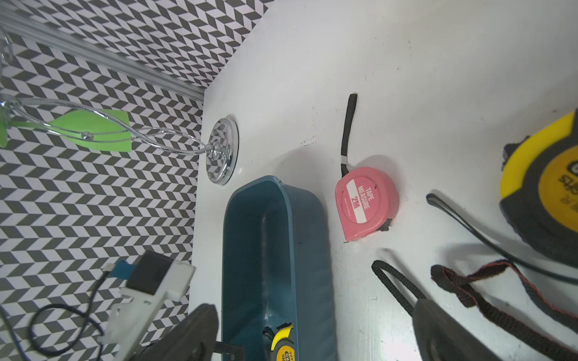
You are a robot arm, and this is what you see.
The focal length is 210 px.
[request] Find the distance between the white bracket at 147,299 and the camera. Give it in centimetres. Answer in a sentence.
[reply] In camera coordinates, the white bracket at 147,299 has a depth of 18 cm.
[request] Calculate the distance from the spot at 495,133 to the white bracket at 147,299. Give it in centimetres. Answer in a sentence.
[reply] The segment joining the spot at 495,133 and the white bracket at 147,299 has a length of 30 cm.
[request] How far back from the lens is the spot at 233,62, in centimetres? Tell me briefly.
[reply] The spot at 233,62 sits 53 cm from the camera.
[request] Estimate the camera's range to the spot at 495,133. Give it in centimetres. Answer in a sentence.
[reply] The spot at 495,133 has a depth from the camera of 14 cm.
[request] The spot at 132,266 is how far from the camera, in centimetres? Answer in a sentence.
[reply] The camera is separated from the spot at 132,266 by 19 cm.
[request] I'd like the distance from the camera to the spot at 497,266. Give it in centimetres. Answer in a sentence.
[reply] Looking through the camera, the spot at 497,266 is about 12 cm away.
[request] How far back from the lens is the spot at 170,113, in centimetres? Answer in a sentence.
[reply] In this image, the depth of the spot at 170,113 is roughly 66 cm.
